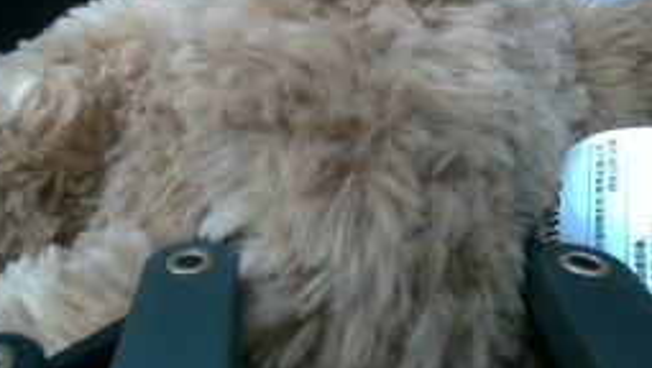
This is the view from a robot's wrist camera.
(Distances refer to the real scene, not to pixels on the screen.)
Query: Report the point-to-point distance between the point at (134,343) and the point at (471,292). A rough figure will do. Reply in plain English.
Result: Around 4 centimetres, point to point.
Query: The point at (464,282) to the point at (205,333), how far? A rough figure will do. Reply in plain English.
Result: I'd say 3 centimetres.
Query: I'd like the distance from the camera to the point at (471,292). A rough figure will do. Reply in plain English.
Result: I'd estimate 7 centimetres.
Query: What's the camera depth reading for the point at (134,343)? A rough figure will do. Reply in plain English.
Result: It's about 6 centimetres away.
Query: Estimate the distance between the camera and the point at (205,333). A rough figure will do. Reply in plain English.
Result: It's roughly 6 centimetres from the lens.
